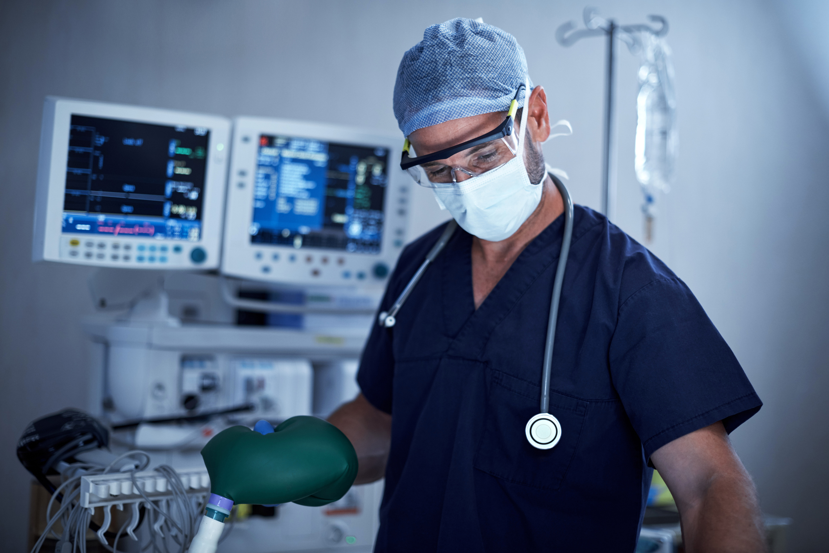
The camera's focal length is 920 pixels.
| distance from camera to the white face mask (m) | 1.192 |
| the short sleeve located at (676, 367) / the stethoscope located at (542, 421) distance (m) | 0.164 |
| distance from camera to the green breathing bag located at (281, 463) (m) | 1.037 |
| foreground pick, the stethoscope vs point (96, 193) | stethoscope |
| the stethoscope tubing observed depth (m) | 1.136 |
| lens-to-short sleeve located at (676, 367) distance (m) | 1.041 |
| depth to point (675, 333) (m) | 1.053 |
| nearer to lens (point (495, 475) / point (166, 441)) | point (495, 475) |
